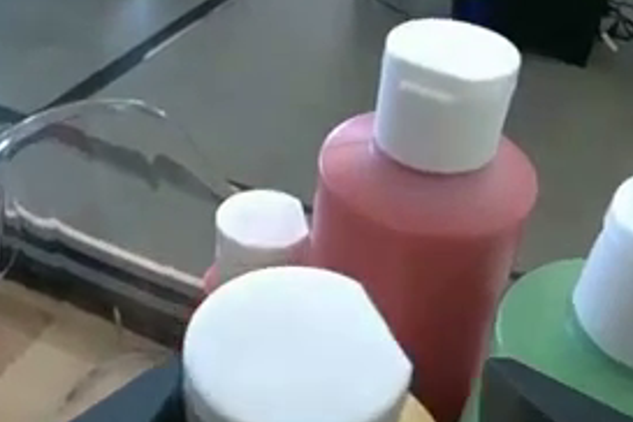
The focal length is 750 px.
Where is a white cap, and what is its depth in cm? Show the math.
Pixel: (448, 77)
Edges: (423, 171), (460, 22)
Span in pixels = √((460 − 423)² + (171 − 22)²) = 154 px
Real span ≈ 3.2 cm
Depth = focal length × real span / span in pixels = 750 × 3.2 / 154 = 15.6 cm
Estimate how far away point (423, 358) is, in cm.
17.2
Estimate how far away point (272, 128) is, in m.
2.02
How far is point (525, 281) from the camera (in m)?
0.14
